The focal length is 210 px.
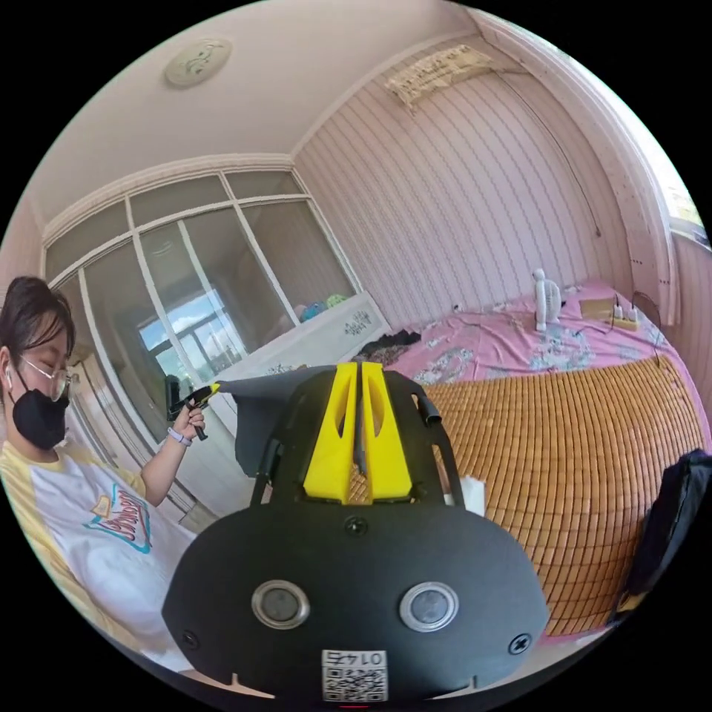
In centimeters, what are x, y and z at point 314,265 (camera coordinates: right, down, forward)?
(-51.6, -113.9, 227.0)

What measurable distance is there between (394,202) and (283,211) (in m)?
1.283

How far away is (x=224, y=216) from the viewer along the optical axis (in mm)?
1501

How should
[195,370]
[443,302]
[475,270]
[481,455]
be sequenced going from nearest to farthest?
[481,455]
[195,370]
[475,270]
[443,302]

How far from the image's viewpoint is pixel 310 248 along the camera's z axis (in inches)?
87.93

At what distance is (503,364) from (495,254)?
1.235 meters

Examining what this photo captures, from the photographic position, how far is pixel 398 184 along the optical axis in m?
1.615

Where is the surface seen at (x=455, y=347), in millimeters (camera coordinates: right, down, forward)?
(706, -105, 1401)

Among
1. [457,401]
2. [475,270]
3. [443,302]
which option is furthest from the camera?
[443,302]

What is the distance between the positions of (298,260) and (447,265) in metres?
1.609

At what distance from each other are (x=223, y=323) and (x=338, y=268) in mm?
1541

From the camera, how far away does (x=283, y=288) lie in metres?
2.007

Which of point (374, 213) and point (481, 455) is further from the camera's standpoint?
point (374, 213)

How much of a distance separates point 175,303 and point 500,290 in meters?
2.890

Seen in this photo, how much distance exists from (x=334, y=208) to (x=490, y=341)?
2.286 m

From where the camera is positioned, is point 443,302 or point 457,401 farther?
point 443,302

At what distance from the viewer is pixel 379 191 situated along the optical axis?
5.771ft

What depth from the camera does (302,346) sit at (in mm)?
1845

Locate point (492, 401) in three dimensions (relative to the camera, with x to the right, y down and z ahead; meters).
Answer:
(0.599, 0.175, 0.799)

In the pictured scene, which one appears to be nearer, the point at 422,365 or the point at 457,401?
the point at 457,401

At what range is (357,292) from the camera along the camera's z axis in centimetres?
255.3

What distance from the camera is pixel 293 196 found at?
6.533 ft

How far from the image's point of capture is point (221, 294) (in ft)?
5.139
